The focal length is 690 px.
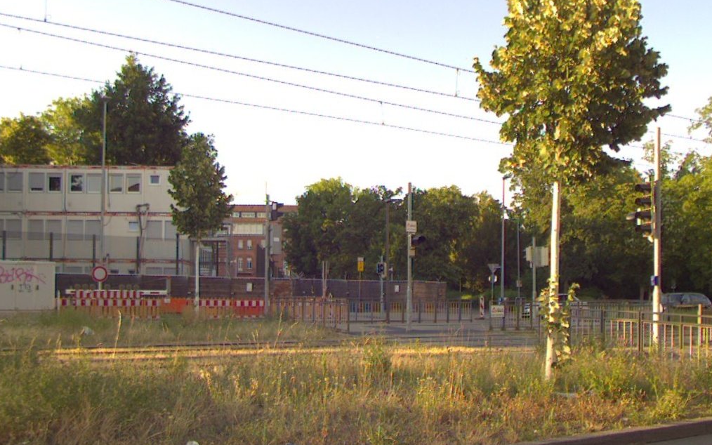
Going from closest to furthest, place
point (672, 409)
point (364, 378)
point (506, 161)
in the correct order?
1. point (672, 409)
2. point (364, 378)
3. point (506, 161)

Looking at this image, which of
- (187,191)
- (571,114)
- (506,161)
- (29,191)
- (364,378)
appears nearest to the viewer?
(364,378)

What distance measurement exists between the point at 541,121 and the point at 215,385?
222 inches

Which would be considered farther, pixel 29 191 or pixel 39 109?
pixel 39 109

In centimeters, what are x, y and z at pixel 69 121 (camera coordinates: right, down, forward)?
(-2739, -927, 6507)

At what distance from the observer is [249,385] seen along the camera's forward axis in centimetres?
786

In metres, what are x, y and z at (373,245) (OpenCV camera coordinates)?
(1.45, 2.01, 61.77)

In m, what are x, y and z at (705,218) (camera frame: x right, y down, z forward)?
(31.77, -0.23, 65.43)

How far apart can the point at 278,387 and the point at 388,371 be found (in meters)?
1.95

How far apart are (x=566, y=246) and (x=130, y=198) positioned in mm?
39929

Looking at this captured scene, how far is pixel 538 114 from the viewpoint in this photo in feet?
29.9

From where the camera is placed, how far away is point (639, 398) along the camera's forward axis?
7.88 metres

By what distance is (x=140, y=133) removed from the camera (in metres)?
51.3

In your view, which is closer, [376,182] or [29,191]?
[29,191]

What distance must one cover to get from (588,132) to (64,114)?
2531 inches

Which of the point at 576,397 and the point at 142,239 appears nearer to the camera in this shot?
the point at 576,397

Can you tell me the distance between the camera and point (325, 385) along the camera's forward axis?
26.3ft

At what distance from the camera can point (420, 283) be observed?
50147 mm

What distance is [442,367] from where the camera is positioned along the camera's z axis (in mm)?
8994

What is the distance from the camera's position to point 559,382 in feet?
27.6

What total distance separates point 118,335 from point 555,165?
1148 cm

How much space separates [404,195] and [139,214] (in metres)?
35.0

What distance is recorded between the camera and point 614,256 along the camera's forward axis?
212ft
